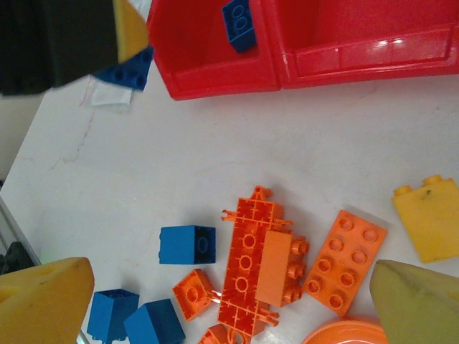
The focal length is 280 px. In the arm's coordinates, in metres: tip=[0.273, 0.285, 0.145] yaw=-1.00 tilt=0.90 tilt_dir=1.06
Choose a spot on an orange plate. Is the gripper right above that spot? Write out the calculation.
Orange plate: pixel (343, 331)
Spot straight below the gripper: (320, 265)
Offset right in the image ≈ 0.010 m
Offset up in the image ≈ -0.040 m
Image right, in the arm's axes = (cos(yaw), sin(yaw)) = (cos(-1.00), sin(-1.00)) = (0.540, -0.841)
Image up, in the arm's axes = (-sin(yaw), cos(yaw)) = (0.841, 0.540)
Move = offset right * image right + offset up * image up = 0.010 * (0.540, -0.841) + (-0.040) * (0.841, 0.540) = (-0.028, -0.030) m
Goal = tip + move = (0.273, 0.285) + (-0.028, -0.030) = (0.245, 0.255) m
Length of the move = sqrt((-0.028)^2 + (-0.030)^2) = 0.041 m
Lined up (within 0.02 m)? 0.041 >= 0.02, so no
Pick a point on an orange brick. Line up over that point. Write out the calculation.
Orange brick: pixel (353, 243)
Spot straight below the gripper: (320, 265)
Offset right in the image ≈ 0.021 m
Offset up in the image ≈ 0.014 m
Image right, in the arm's axes = (cos(yaw), sin(yaw)) = (cos(-1.00), sin(-1.00)) = (0.540, -0.841)
Image up, in the arm's axes = (-sin(yaw), cos(yaw)) = (0.841, 0.540)
Move = offset right * image right + offset up * image up = 0.021 * (0.540, -0.841) + 0.014 * (0.841, 0.540) = (0.023, -0.010) m
Goal = tip + move = (0.273, 0.285) + (0.023, -0.010) = (0.296, 0.275) m
Length of the move = sqrt(0.023^2 + (-0.010)^2) = 0.025 m
Lined up before the move (within 0.02 m)? 0.025 >= 0.02, so no
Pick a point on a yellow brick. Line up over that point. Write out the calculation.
Yellow brick: pixel (427, 209)
Spot straight below the gripper: (320, 265)
Offset right in the image ≈ 0.064 m
Offset up in the image ≈ 0.030 m
Image right, in the arm's axes = (cos(yaw), sin(yaw)) = (cos(-1.00), sin(-1.00)) = (0.540, -0.841)
Image up, in the arm's axes = (-sin(yaw), cos(yaw)) = (0.841, 0.540)
Move = offset right * image right + offset up * image up = 0.064 * (0.540, -0.841) + 0.030 * (0.841, 0.540) = (0.060, -0.038) m
Goal = tip + move = (0.273, 0.285) + (0.060, -0.038) = (0.333, 0.247) m
Length of the move = sqrt(0.060^2 + (-0.038)^2) = 0.071 m
Lined up before the move (within 0.02 m)? 0.071 >= 0.02, so no
